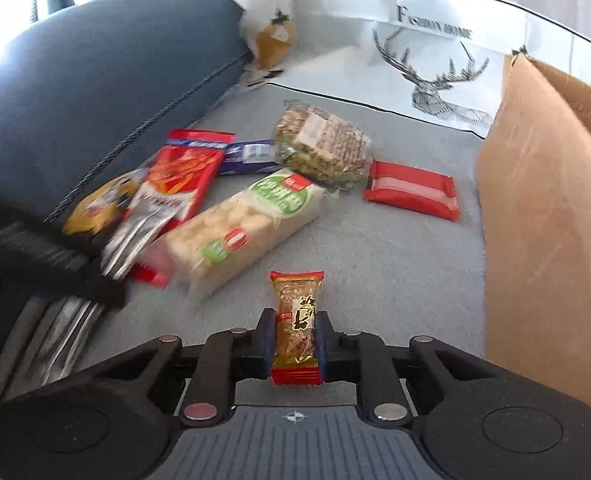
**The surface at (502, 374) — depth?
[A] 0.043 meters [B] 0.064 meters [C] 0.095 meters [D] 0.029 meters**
B

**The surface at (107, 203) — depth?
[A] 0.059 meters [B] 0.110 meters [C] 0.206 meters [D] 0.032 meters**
C

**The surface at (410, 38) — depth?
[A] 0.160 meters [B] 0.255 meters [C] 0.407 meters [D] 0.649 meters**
C

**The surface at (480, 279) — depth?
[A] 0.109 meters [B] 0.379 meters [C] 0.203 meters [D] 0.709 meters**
C

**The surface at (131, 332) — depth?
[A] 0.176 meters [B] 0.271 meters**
A

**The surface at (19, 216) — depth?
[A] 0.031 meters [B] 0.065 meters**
B

